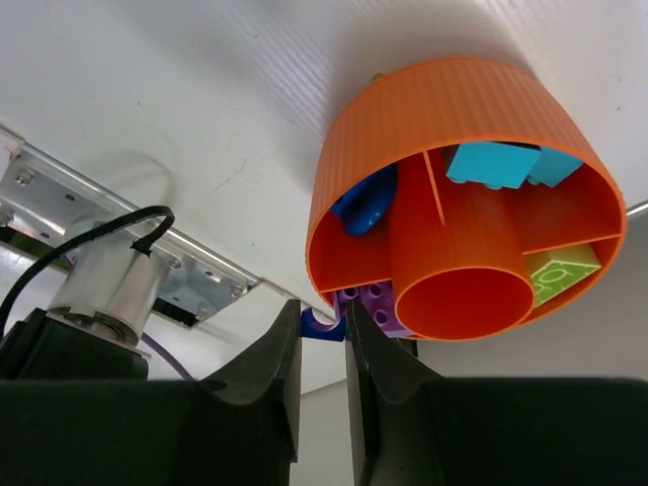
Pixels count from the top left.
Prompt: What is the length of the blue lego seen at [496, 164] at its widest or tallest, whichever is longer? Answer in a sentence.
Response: The object referred to as the blue lego seen at [496, 164] is roughly 3.2 centimetres long.

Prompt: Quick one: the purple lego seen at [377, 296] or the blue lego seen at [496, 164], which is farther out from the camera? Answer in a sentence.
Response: Of the pair the blue lego seen at [496, 164] and the purple lego seen at [377, 296], the one farther out is the purple lego.

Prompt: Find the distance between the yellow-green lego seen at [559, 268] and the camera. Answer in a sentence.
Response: The camera sees the yellow-green lego seen at [559, 268] at a depth of 19.6 centimetres.

